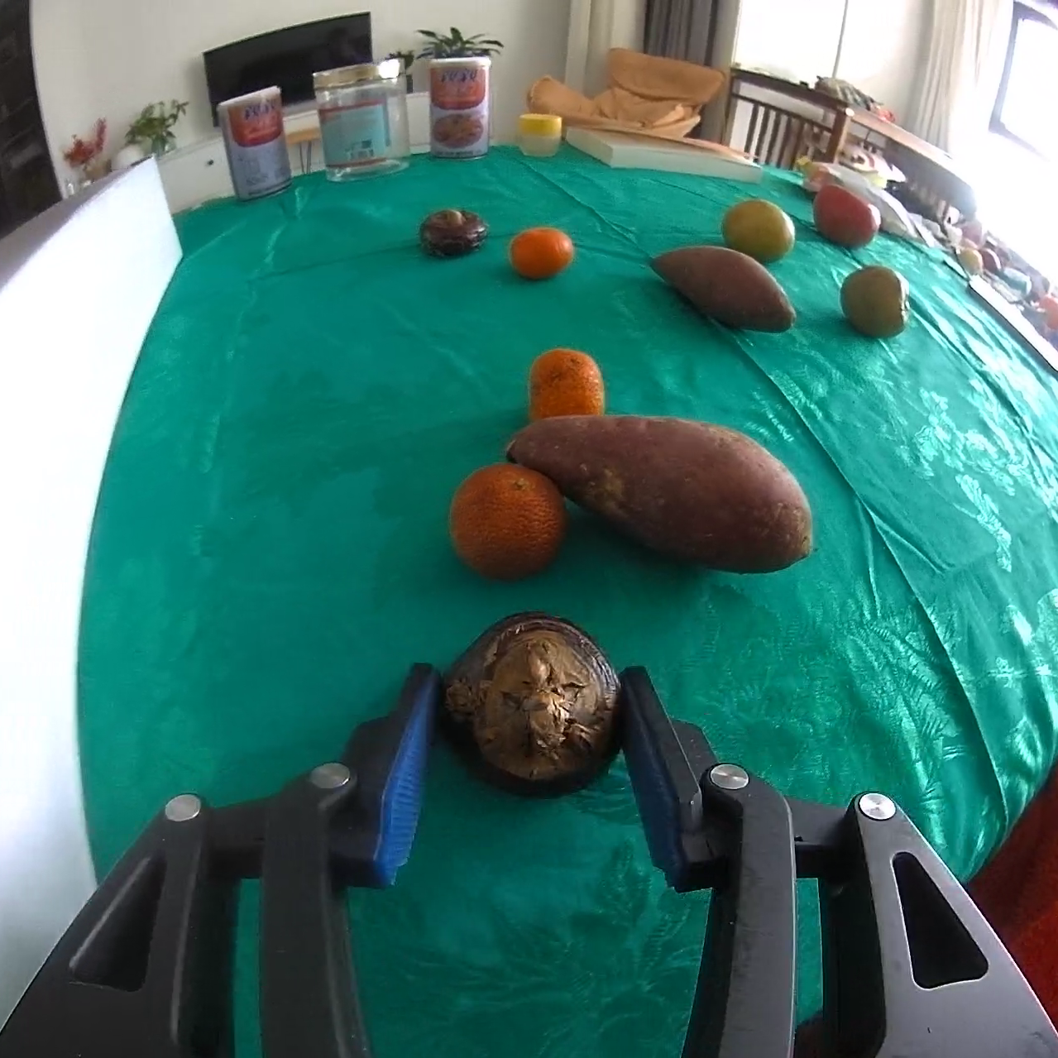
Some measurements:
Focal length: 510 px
If the arm on the image's right takes whichever of the two is further right, which does it take, the red apple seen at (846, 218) or the dark wrinkled fruit seen at (533, 692)?

The red apple.

If the robot visits the dark wrinkled fruit seen at (533, 692) first and then the red apple, which way does it travel between them, right or left?

Right.

Sweeping upward from the bottom border of the picture, would the dark wrinkled fruit seen at (533, 692) be reached after the red apple?

No.

